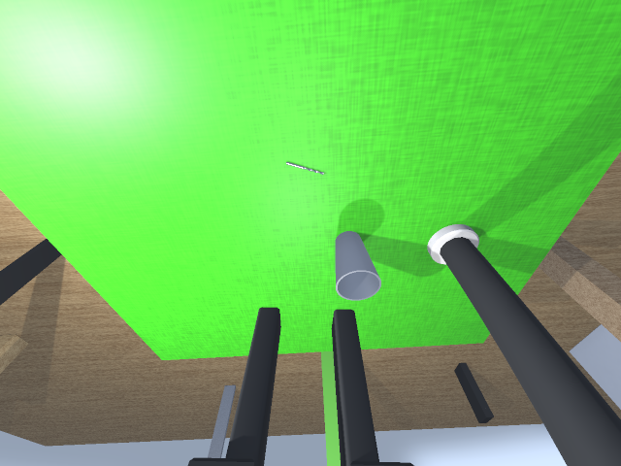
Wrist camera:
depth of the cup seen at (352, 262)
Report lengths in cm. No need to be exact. I'd estimate 38 cm.
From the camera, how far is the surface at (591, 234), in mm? About 1349 mm from the camera.
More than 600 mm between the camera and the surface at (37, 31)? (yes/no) No
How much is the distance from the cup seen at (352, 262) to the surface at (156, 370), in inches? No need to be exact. Just about 108 in.
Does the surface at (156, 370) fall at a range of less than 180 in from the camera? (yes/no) Yes
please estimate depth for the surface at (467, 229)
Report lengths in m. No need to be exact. The depth is 0.44 m.
